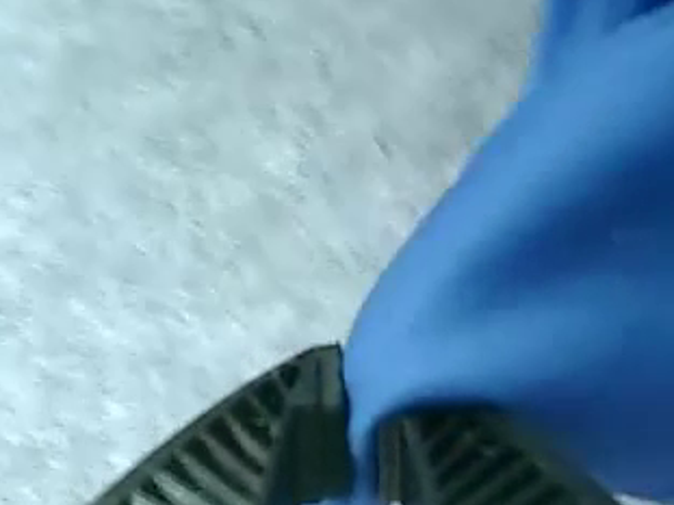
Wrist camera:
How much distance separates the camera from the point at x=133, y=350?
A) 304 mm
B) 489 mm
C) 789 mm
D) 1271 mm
A) 304 mm
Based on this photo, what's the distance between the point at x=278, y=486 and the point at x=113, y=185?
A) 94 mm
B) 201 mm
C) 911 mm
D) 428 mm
B) 201 mm
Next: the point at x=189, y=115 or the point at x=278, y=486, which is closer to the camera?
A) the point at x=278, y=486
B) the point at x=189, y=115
A) the point at x=278, y=486
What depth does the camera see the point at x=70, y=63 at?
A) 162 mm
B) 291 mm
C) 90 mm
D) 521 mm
B) 291 mm
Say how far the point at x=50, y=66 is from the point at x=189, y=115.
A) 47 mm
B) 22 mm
A) 47 mm
